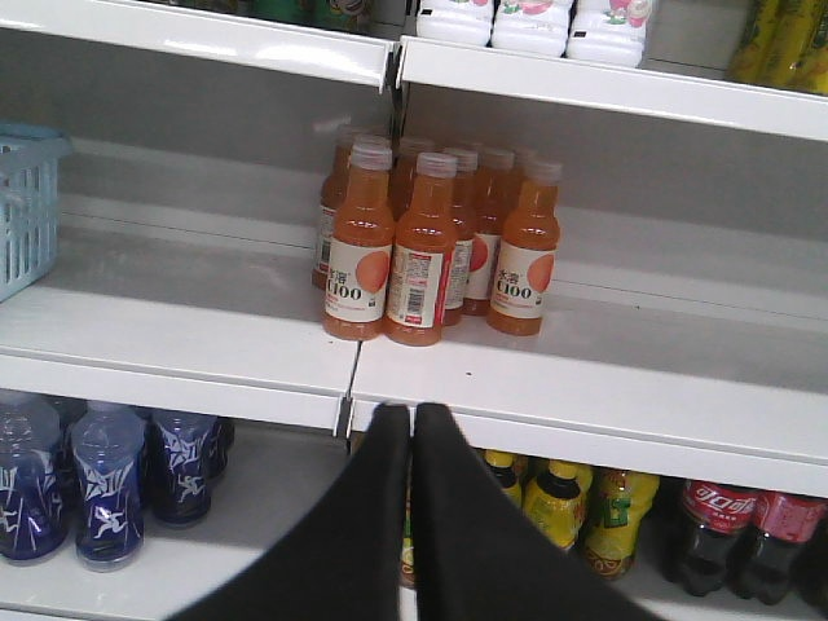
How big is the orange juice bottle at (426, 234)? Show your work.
True size ≈ 19.8 cm
Edges: (411, 345), (437, 154)
Size in the image = sqrt((437 - 411)^2 + (345 - 154)^2) = 193 px
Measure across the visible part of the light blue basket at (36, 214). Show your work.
True size ≈ 16.3 cm
Edges: (36, 127), (36, 280)
Size in the image = 280 - 127 = 153 px
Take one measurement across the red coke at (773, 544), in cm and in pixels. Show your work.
True size ≈ 6.3 cm
Edges: (748, 533), (797, 555)
Size in the image = sqrt((797 - 748)^2 + (555 - 533)^2) = 54 px
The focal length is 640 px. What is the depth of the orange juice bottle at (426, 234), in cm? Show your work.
Distance from the camera = focal length * true size / size in the image = 640 * 19.8 / 193 = 65.7 cm
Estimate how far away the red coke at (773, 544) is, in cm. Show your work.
Distance from the camera = focal length * true size / size in the image = 640 * 6.3 / 54 = 74.7 cm
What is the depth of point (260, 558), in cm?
7.0
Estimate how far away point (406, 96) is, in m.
0.804
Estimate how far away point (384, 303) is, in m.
0.678
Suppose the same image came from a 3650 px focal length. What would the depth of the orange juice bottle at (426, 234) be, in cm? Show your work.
Distance from the camera = focal length * true size / size in the image = 3650 * 19.8 / 193 = 374.5 cm
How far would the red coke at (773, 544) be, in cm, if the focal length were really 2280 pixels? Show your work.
Distance from the camera = focal length * true size / size in the image = 2280 * 6.3 / 54 = 266.0 cm
